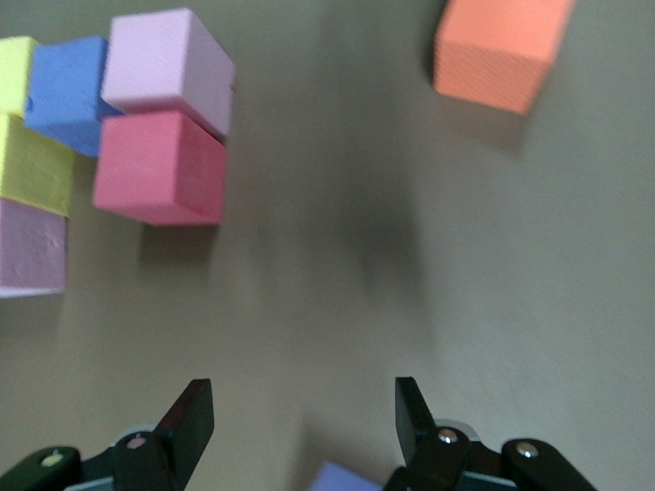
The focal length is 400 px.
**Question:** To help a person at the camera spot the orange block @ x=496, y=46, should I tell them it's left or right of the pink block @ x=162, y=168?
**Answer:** Right

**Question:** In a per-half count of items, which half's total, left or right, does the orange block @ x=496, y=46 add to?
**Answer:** Right

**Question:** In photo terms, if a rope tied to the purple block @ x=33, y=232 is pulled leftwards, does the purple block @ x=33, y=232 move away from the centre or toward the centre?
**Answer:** Away from the centre

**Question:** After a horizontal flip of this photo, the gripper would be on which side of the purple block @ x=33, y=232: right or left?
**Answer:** Left

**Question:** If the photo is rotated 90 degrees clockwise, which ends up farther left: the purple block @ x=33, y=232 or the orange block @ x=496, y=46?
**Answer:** The purple block

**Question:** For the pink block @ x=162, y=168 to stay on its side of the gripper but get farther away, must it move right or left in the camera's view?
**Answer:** Left

